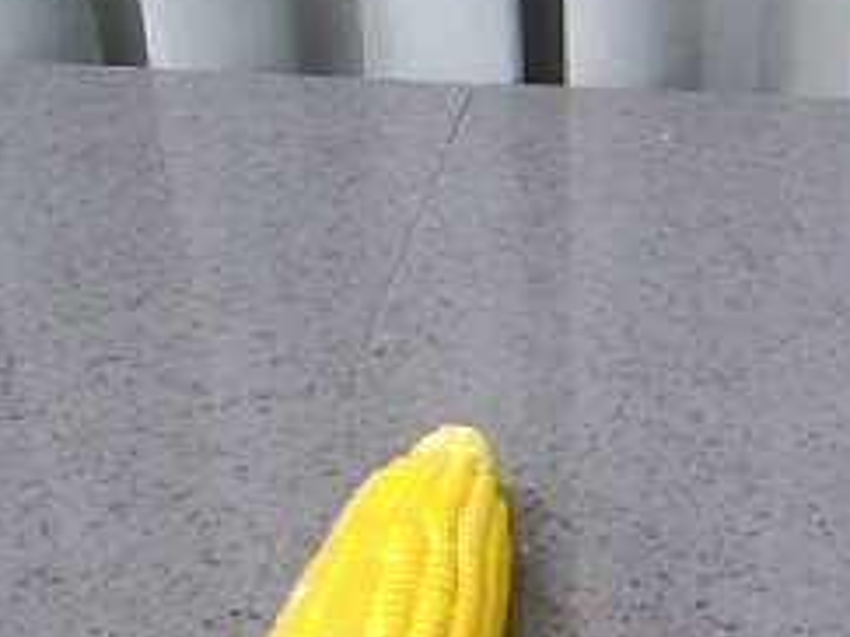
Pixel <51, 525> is 0.0 centimeters above the table.
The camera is 27.5 centimeters above the table.
